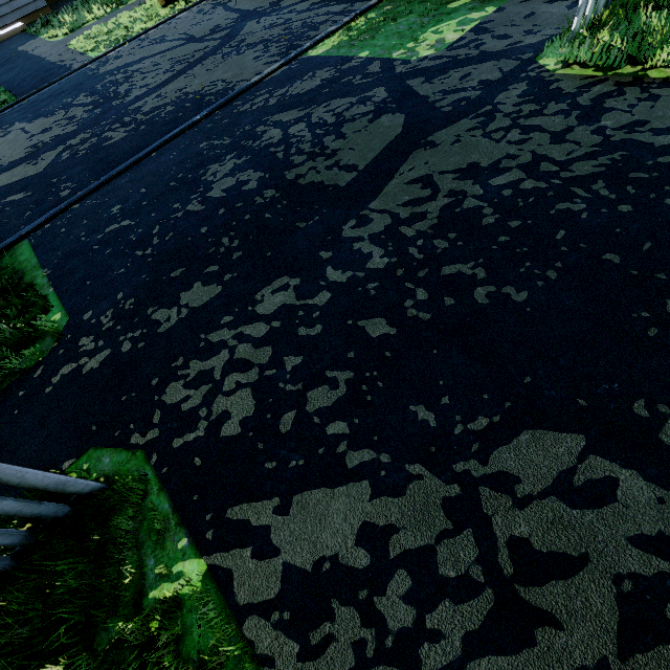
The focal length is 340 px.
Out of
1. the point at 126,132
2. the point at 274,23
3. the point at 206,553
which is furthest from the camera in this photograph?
the point at 274,23

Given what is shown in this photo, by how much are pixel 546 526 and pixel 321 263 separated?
2.31m

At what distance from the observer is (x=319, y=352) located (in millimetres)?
2393

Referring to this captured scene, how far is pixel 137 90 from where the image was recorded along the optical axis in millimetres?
6973

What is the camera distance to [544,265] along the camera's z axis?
231 centimetres

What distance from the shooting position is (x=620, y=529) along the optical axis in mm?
1479

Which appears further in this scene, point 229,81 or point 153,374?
point 229,81

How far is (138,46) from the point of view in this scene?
8.95 metres

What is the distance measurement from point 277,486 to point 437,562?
35.9 inches

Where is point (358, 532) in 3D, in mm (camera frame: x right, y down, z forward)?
(120, 1007, 1709)

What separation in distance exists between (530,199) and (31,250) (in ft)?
19.1

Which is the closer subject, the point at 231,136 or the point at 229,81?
the point at 231,136

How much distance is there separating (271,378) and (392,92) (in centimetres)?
405

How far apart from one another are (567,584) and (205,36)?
11262 millimetres

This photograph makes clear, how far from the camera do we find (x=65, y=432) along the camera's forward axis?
257 centimetres

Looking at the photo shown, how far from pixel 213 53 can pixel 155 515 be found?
8888 millimetres

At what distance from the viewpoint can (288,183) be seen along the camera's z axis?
3.69 m

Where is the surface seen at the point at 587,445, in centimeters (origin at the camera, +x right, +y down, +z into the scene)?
(126, 55, 168)

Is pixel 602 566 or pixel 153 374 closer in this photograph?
pixel 602 566

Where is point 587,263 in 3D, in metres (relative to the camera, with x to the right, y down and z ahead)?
(1.68, -0.48, 2.23)

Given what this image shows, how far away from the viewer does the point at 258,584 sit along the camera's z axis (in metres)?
1.70

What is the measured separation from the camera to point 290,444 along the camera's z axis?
2.06 metres

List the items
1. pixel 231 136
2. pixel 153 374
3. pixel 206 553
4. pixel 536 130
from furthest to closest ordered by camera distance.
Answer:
pixel 231 136 > pixel 536 130 > pixel 153 374 > pixel 206 553
